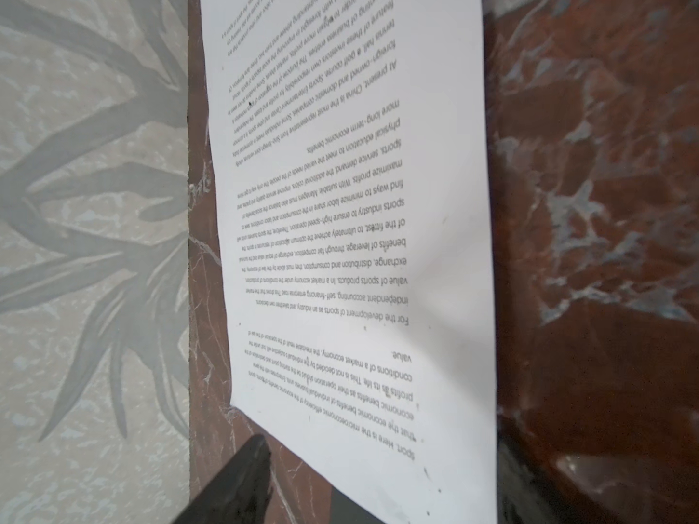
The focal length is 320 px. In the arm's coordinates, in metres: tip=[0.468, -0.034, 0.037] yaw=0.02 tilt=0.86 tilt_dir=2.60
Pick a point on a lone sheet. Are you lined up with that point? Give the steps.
Lone sheet: pixel (352, 232)
Going straight down, the gripper lands at: (427, 422)
Error right in the picture ≈ -0.034 m
Error up in the picture ≈ 0.063 m
Picture right, in the arm's axes = (cos(yaw), sin(yaw)) = (cos(0.02), sin(0.02)) = (1.000, 0.020)
Picture up, in the arm's axes = (-sin(yaw), cos(yaw)) = (-0.020, 1.000)
Move = error right × picture right + error up × picture up = -0.034 × (1.000, 0.020) + 0.063 × (-0.020, 1.000) = (-0.035, 0.062) m
Goal = tip + move = (0.468, -0.034) + (-0.035, 0.062) = (0.433, 0.028) m
Distance to move = √((-0.035)² + 0.062²) = 0.071 m
Lined up (within 0.02 m)? 0.071 ≥ 0.02, so no
